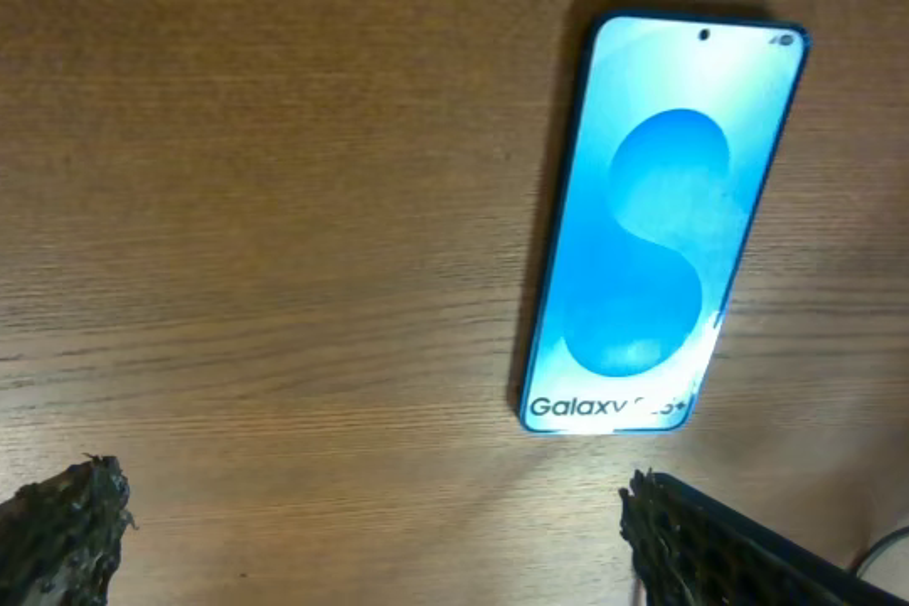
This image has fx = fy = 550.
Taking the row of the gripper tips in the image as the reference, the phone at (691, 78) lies above it.
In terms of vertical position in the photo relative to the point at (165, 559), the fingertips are further up.
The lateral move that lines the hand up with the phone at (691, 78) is 101 mm right.
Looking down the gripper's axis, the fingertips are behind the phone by 122 mm.
